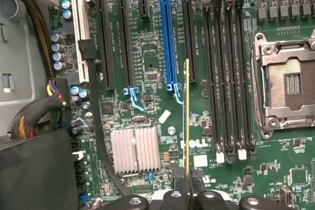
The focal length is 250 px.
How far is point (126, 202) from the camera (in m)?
0.099
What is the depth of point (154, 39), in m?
0.242
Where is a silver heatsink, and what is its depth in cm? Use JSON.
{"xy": [136, 149], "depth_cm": 24.4}
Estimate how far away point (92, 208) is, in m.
0.243
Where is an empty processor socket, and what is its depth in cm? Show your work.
Location: (294, 81)
Edge pixels: (289, 41), (296, 127)
Size in pixels = √((296 - 289)² + (127 - 41)²) = 86 px
Real size ≈ 8.2 cm
Depth = focal length · real size / size in pixels = 250 · 8.2 / 86 = 23.8 cm
